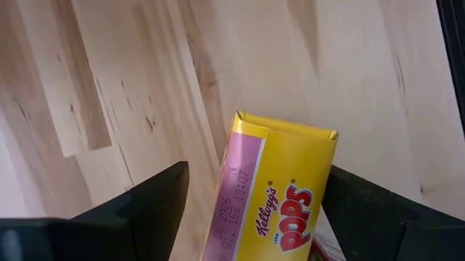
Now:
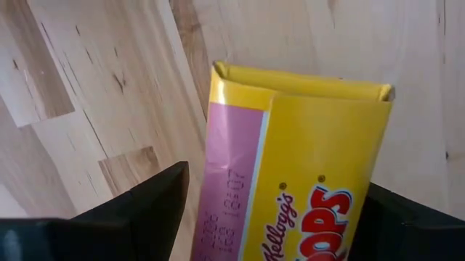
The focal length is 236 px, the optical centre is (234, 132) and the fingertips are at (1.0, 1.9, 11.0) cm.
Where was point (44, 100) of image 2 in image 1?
[89, 136]
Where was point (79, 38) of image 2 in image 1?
[123, 90]
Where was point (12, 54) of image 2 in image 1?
[71, 100]
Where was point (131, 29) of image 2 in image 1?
[163, 83]
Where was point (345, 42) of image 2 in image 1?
[328, 97]
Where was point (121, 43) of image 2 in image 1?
[154, 94]
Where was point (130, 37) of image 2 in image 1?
[162, 89]
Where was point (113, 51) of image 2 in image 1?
[148, 100]
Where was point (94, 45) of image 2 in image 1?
[133, 95]
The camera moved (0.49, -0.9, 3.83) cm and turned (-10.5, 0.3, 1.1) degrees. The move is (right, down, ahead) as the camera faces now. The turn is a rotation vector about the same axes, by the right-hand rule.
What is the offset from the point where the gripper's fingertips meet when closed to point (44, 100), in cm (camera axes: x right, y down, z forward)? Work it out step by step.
Same point in image 1: (89, 136)
Lens distortion: small
With the camera's turn undone = (89, 136) rotated by (10.5, -0.3, -1.1) degrees = (85, 95)
Disparity in x = 85 − 44 = 41 px
Pixels from centre = 85 − 234 = -149 px
Depth = (focal length × move right − pixels from centre × move ahead) ÷ disparity = (236 × 0.49 − (-149) × 3.83) ÷ 41 = (115.64 − (-570.67)) ÷ 41 = 686.31 ÷ 41 = 16.7 cm
Right of the camera ≈ -13.6 cm
Down from the camera ≈ -2.4 cm
From the fingertips = (right, down, depth) − fingertips = (-13.6, -2.4, 16.7) − (1.0, 1.9, 11.0) = (-14.6, -4.3, 5.7) cm
Between the fingers? no
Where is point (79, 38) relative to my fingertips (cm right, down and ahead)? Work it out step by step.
Same point in image 1: (123, 90)
Lens distortion: small
With the camera's turn undone = (123, 90) rotated by (10.5, -0.3, -1.1) degrees = (115, 45)
Disparity in x = 115 − 79 = 36 px
Pixels from centre = 115 − 234 = -119 px
Depth = (focal length × move right − pixels from centre × move ahead) ÷ disparity = (236 × 0.49 − (-119) × 3.83) ÷ 36 = (115.64 − (-455.77)) ÷ 36 = 571.41 ÷ 36 = 15.9 cm
Right of the camera = (x − centre x) × depth ÷ focal length = (79 − 234) × 15.9 ÷ 236 = -10.4 cm
Down from the camera = (y − centre y) × depth ÷ focal length = (38 − 132) × 15.9 ÷ 236 = -6.3 cm
From the fingertips = (right, down, depth) − fingertips = (-10.4, -6.3, 15.9) − (1.0, 1.9, 11.0) = (-11.4, -8.2, 4.9) cm
Between the fingers? no
